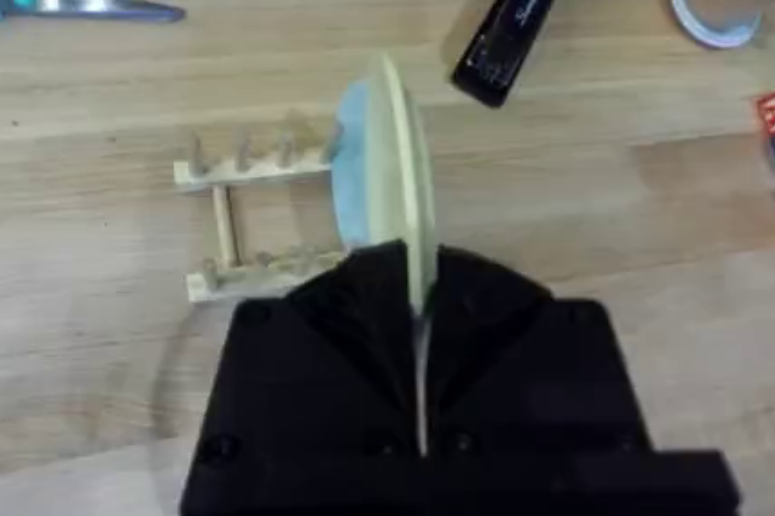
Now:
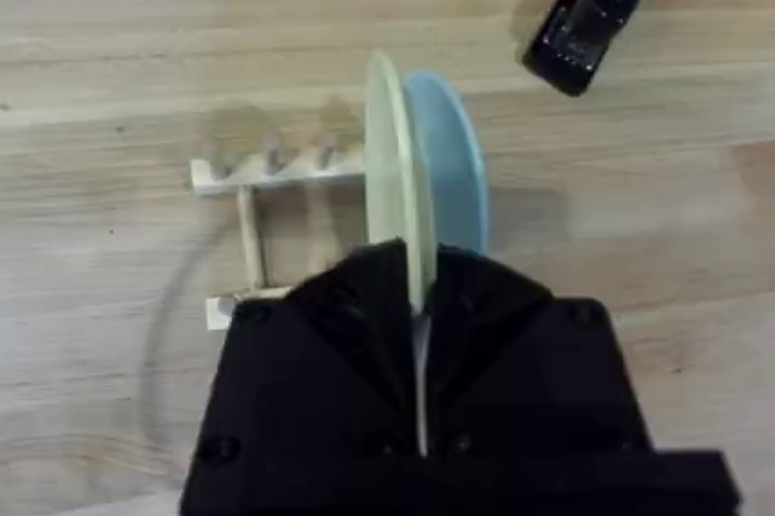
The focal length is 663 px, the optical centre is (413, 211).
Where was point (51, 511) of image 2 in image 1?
[56, 460]
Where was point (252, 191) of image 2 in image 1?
[225, 187]
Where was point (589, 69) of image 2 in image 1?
[505, 85]
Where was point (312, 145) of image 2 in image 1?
[274, 149]
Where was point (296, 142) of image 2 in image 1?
[261, 146]
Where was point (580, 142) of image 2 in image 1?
[501, 144]
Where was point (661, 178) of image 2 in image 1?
[571, 173]
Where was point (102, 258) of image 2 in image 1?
[98, 245]
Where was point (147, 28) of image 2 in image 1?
[135, 57]
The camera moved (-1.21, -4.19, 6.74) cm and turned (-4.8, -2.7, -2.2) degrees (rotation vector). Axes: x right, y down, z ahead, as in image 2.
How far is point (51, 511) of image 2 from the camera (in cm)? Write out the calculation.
Match in image 1: (56, 460)
Lens distortion: small
Without the rotation = (56, 460) rotated by (4.8, 2.7, 2.2) degrees = (96, 381)
Disparity in y = 381 − 511 = -130 px
Pixels from centre = 381 − 211 = 170 px
Depth = (focal length × move down − pixels from centre × move ahead) ÷ disparity = (663 × (-4.19) − 170 × 6.74) ÷ (-130) = (-2777.97 − 1145.8) ÷ (-130) = -3923.77 ÷ (-130) = 30.2 cm
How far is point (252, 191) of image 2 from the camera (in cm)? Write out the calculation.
Match in image 1: (225, 187)
Lens distortion: small
Without the rotation = (225, 187) rotated by (4.8, 2.7, 2.2) degrees = (259, 125)
Disparity in y = 125 − 191 = -66 px
Pixels from centre = 125 − 211 = -86 px
Depth = (focal length × move down − pixels from centre × move ahead) ÷ disparity = (663 × (-4.19) − (-86) × 6.74) ÷ (-66) = (-2777.97 − (-579.64)) ÷ (-66) = -2198.33 ÷ (-66) = 33.3 cm
